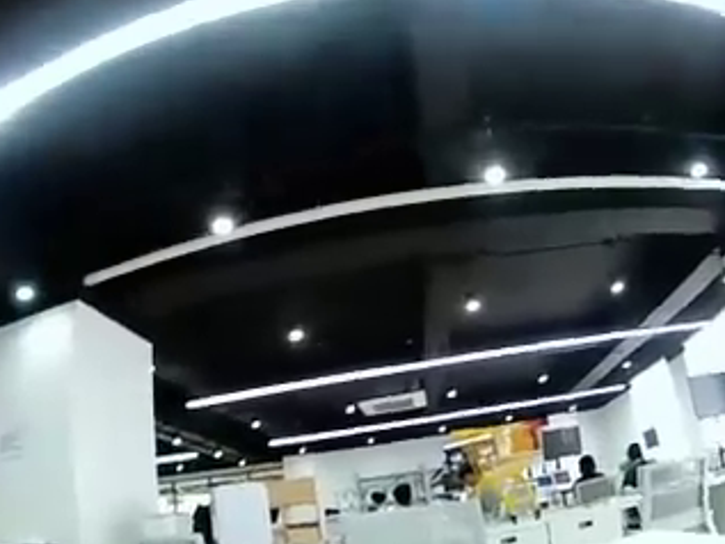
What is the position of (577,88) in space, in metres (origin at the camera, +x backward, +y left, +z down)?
(-2.484, -1.223, -1.147)

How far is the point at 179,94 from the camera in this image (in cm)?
227.6

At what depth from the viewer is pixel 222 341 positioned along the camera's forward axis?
4.573 meters

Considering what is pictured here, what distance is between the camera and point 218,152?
267.4cm

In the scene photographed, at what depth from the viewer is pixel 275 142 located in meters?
2.705

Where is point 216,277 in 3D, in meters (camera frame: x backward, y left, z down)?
(-3.637, 1.121, 0.015)

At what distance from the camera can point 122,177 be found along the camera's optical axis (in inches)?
103.55

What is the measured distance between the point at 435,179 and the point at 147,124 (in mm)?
1780

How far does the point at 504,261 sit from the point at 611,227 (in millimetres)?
992

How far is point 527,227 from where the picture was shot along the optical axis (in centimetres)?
358.3

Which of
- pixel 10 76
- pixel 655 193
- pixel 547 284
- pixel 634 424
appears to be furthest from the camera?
pixel 634 424

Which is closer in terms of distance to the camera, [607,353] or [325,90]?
[325,90]

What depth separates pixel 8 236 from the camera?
264.7 centimetres

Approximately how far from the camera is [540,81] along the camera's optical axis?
2459 mm

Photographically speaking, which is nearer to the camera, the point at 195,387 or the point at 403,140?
the point at 403,140

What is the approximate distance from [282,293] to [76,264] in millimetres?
1710

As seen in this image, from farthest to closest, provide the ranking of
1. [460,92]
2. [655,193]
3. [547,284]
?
[547,284] > [655,193] > [460,92]

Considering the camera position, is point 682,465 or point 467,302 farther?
point 467,302

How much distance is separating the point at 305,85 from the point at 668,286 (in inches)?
172.49

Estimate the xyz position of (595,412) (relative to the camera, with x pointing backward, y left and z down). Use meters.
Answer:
(-5.274, -2.902, 1.547)

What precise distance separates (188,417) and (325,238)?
2.798 metres

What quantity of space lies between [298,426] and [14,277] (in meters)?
3.248

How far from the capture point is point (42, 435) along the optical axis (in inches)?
94.48
